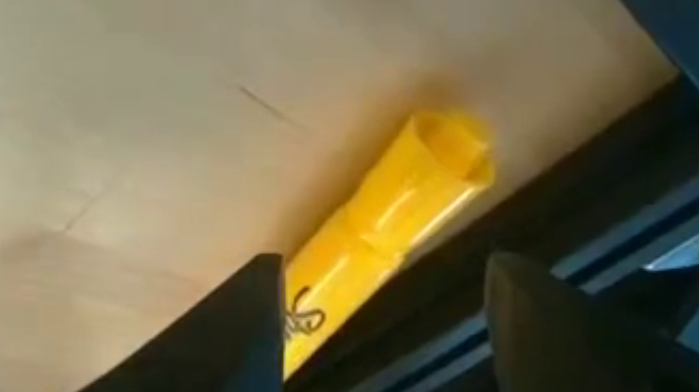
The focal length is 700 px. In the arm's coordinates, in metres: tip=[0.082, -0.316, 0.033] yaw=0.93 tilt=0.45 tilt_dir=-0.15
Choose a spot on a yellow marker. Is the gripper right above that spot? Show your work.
Yellow marker: pixel (307, 305)
Spot straight below the gripper: (341, 197)
Offset right in the picture ≈ -0.007 m
Offset up in the picture ≈ -0.023 m
Picture right, in the arm's axes = (cos(yaw), sin(yaw)) = (cos(0.93), sin(0.93)) = (0.598, 0.802)
Picture up, in the arm's axes = (-sin(yaw), cos(yaw)) = (-0.802, 0.598)
Move = offset right × picture right + offset up × picture up = -0.007 × (0.598, 0.802) + (-0.023) × (-0.802, 0.598) = (0.014, -0.019) m
New position = tip + move = (0.082, -0.316) + (0.014, -0.019) = (0.096, -0.335) m
Length of the move = √(0.014² + (-0.019)²) = 0.024 m
Lined up (within 0.02 m)? 0.024 ≥ 0.02, so no
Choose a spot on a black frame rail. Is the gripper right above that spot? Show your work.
Black frame rail: pixel (589, 222)
Spot straight below the gripper: (341, 197)
Offset right in the picture ≈ 0.050 m
Offset up in the picture ≈ -0.012 m
Picture right, in the arm's axes = (cos(yaw), sin(yaw)) = (cos(0.93), sin(0.93)) = (0.598, 0.802)
Picture up, in the arm's axes = (-sin(yaw), cos(yaw)) = (-0.802, 0.598)
Move = offset right × picture right + offset up × picture up = 0.050 × (0.598, 0.802) + (-0.012) × (-0.802, 0.598) = (0.040, 0.033) m
New position = tip + move = (0.082, -0.316) + (0.040, 0.033) = (0.122, -0.283) m
Length of the move = √(0.040² + 0.033²) = 0.052 m
Lined up (within 0.02 m)? 0.052 ≥ 0.02, so no
